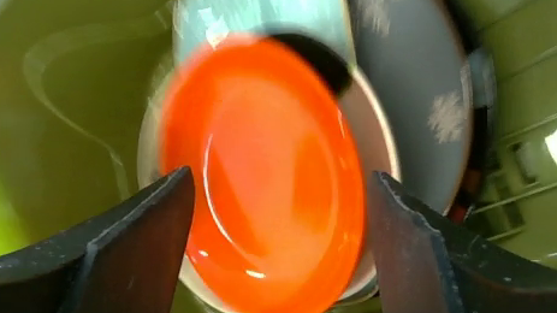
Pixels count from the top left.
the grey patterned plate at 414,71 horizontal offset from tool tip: right 2.6 in
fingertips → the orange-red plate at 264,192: 4.5 in
